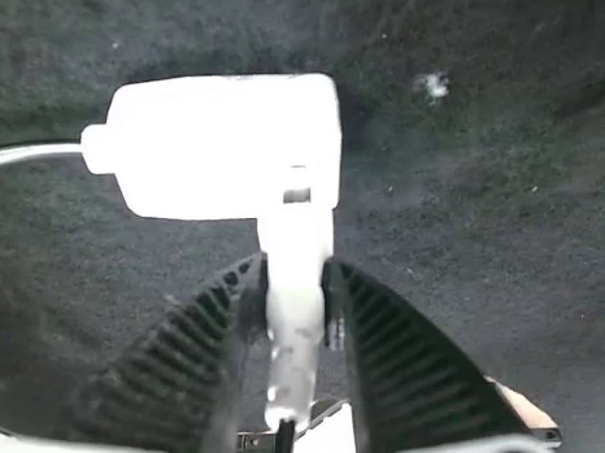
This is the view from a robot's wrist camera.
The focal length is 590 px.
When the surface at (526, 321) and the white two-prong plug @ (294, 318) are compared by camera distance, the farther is the surface at (526, 321).
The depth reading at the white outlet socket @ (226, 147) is twelve centimetres.
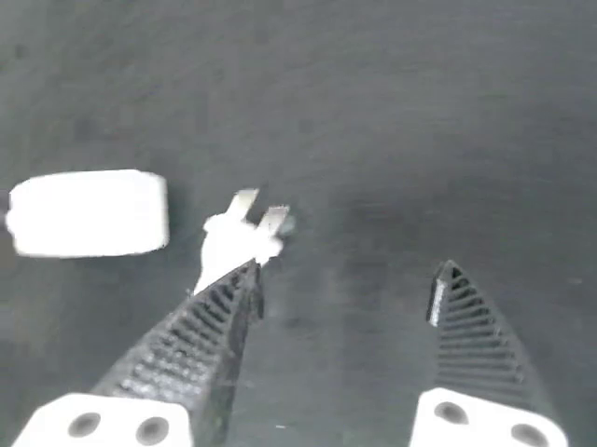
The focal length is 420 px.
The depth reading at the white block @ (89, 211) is fifteen centimetres.
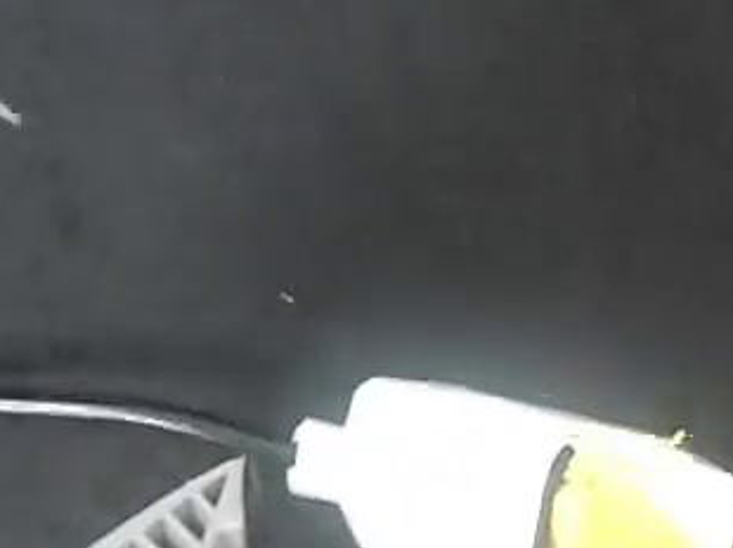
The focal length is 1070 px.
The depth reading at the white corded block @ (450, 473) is fourteen centimetres.
